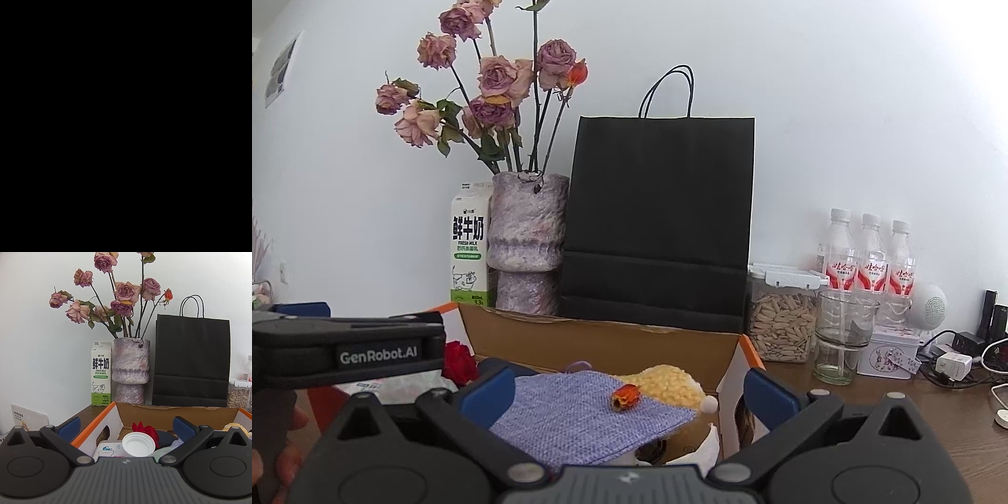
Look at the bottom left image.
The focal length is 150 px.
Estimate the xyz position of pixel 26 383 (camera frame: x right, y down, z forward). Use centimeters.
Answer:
(-61.4, 2.9, 74.5)

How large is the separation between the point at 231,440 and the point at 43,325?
85.2 centimetres

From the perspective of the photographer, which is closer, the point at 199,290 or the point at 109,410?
the point at 109,410

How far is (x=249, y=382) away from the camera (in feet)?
1.19

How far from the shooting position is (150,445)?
0.537 ft

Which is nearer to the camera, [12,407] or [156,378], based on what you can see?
[156,378]

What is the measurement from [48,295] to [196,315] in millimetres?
759

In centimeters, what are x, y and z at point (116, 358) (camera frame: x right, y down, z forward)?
(-3.2, -6.3, 46.9)

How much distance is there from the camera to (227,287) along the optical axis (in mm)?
422

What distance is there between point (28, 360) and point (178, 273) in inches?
35.53

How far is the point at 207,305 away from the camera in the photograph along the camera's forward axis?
0.46 metres

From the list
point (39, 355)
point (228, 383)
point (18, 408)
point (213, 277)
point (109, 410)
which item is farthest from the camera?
point (18, 408)

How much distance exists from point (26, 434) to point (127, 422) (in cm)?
28.9

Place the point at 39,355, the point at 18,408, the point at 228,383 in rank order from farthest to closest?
the point at 18,408, the point at 39,355, the point at 228,383

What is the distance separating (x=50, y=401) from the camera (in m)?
0.71

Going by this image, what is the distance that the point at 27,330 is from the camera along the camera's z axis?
69.8cm

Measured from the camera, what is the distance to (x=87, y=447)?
0.18 metres

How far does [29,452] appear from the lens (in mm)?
54

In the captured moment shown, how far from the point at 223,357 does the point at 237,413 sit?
18.4 cm

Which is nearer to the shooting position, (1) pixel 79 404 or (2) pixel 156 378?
(2) pixel 156 378

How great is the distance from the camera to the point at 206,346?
396 mm

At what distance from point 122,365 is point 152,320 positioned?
0.22 m

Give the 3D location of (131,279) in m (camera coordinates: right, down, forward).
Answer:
(0.025, -0.428, 0.523)
